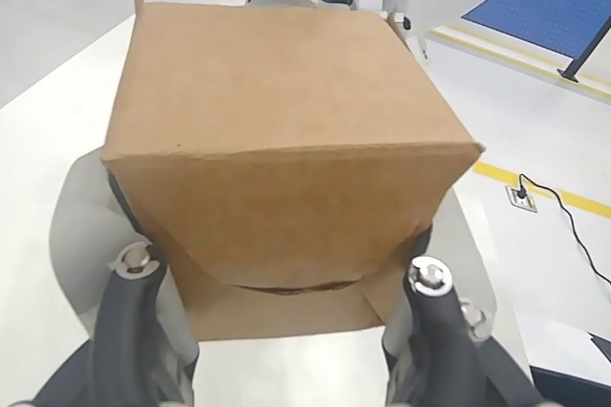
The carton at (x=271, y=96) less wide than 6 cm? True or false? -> False
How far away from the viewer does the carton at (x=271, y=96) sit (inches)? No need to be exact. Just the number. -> 4
